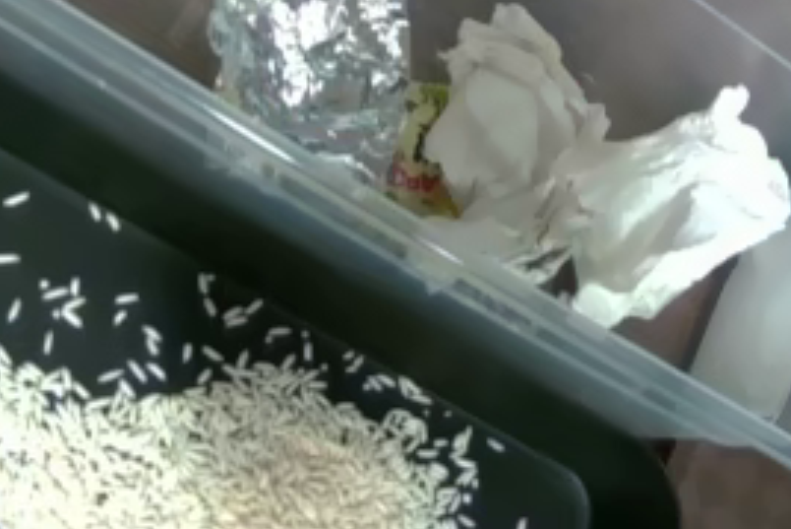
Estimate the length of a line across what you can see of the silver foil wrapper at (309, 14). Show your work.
Physical size ≈ 5.8 cm
Endpoints: (211, 14), (405, 14)
Size in pixels = 405 - 211 = 194 px
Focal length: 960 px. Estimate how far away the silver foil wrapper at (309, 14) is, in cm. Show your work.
Depth = focal length * physical size / size in pixels = 960 * 5.8 / 194 = 28.7 cm
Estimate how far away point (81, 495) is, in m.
0.264
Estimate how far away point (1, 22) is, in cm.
21.4
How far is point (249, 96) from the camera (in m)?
0.288
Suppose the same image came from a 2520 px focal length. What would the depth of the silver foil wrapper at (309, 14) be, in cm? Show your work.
Depth = focal length * physical size / size in pixels = 2520 * 5.8 / 194 = 75.3 cm
